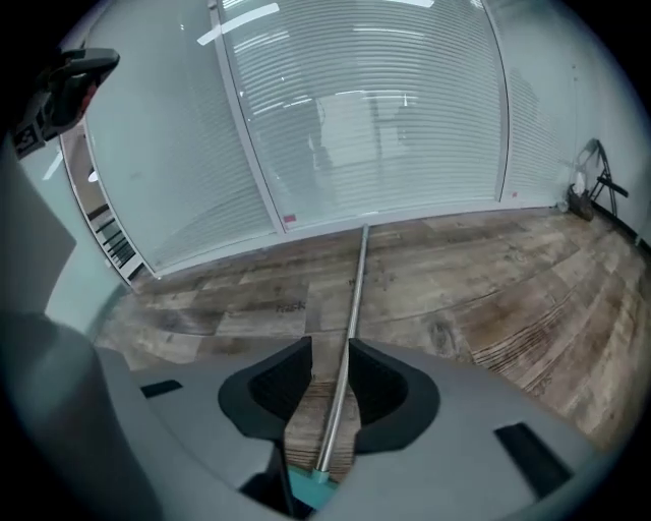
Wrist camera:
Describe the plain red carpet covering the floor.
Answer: The floor isn't covered in red carpet; it has a brownish wood-plank look.
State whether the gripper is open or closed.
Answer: The gripper is mostly closed, with its jaws around a thin pole.
Which is closer to the camera if you compare point x=323, y=268 and point x=378, y=309?
Answer: point x=378, y=309
How much distance separates the camera from the handle at x=357, y=296?
Answer: roughly 317 millimeters
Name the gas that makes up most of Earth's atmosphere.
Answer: Nitrogen
Tell me the distance from the viewpoint to point x=329, y=194.
Answer: roughly 521 millimeters
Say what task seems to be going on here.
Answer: Mopping or sweeping the floor
What's the camera depth reading for point x=370, y=222?
Answer: roughly 555 millimeters
